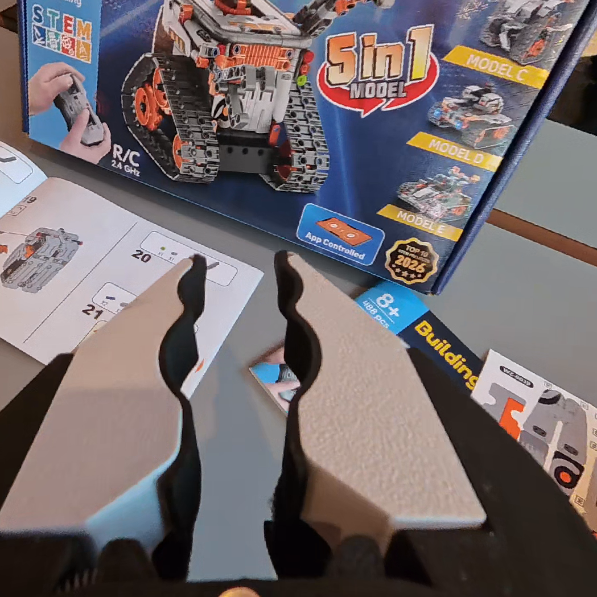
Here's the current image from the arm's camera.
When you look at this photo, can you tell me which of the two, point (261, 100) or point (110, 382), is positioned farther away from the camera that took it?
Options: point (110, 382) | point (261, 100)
point (261, 100)
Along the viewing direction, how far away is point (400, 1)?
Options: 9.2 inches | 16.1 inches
9.2 inches
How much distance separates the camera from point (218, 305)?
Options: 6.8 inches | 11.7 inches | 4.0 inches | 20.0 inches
11.7 inches
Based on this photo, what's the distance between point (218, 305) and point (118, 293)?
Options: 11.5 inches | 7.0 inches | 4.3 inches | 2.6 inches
2.6 inches
